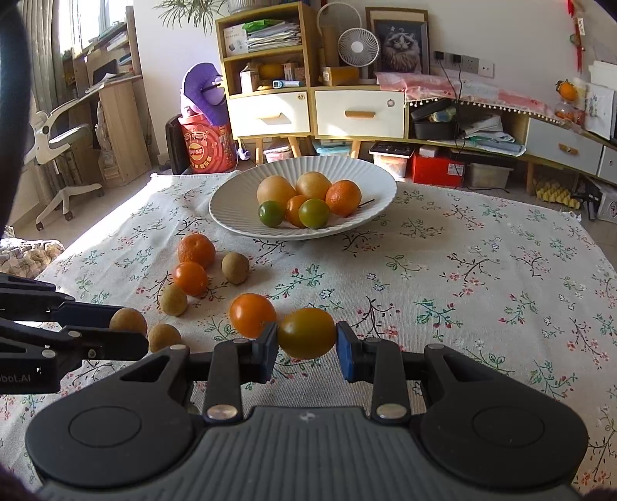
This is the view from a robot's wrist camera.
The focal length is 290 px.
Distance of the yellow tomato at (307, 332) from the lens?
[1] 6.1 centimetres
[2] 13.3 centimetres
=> 2
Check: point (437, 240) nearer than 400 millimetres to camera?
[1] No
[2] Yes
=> 2
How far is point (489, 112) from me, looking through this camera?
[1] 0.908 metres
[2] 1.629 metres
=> 1
